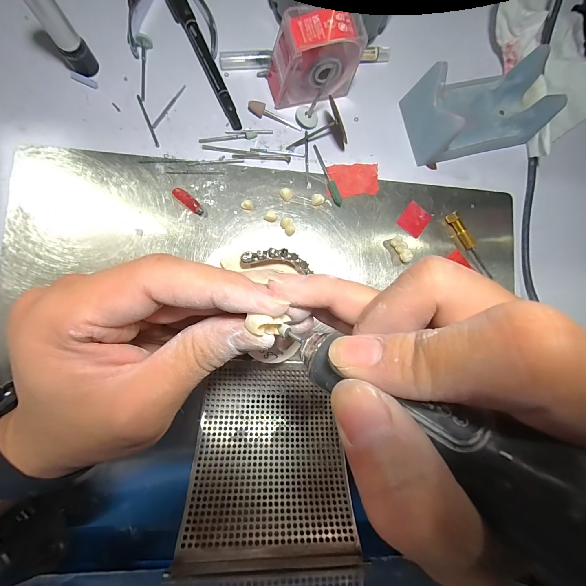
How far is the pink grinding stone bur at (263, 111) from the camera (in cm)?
22.6
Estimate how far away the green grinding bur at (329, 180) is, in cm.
22.6
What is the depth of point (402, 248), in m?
0.222
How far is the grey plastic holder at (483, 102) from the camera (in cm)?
22.5
